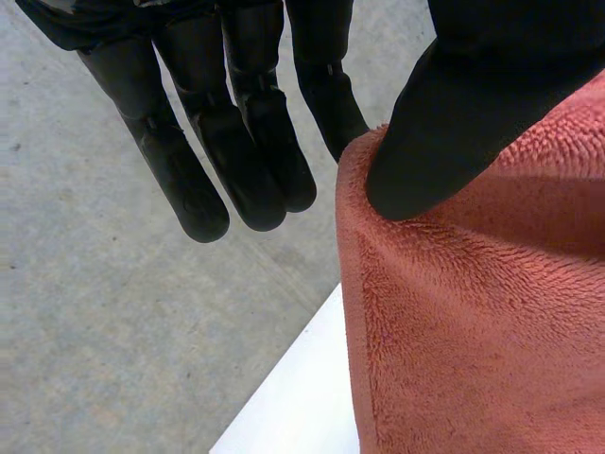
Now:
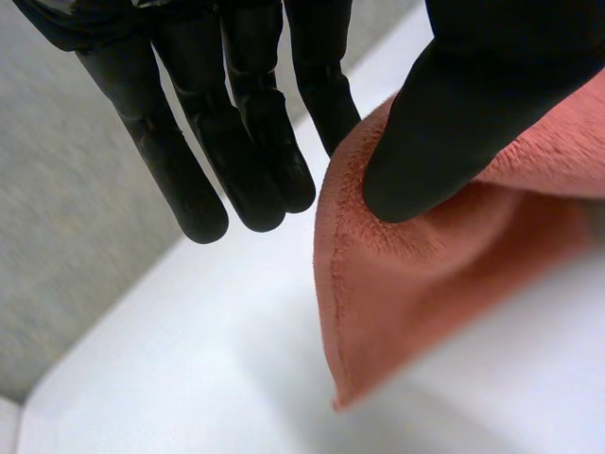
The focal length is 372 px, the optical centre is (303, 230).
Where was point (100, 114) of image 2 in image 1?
[147, 282]
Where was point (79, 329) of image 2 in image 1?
out of view
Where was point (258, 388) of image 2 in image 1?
out of view
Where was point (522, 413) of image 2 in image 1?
out of view
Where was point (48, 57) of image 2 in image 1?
[98, 234]
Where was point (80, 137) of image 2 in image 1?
[126, 310]
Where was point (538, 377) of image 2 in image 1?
out of view
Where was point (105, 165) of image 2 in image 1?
[151, 336]
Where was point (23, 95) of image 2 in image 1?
[71, 275]
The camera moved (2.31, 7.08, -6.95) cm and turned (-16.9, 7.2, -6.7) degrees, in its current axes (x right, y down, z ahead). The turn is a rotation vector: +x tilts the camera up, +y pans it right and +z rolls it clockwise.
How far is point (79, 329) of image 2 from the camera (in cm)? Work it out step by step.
Same point in image 1: out of view, so can't triangulate
Depth by eye ~ 61.9 cm
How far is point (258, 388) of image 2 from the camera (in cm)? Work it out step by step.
Same point in image 1: out of view, so can't triangulate
Depth by eye ~ 31.6 cm
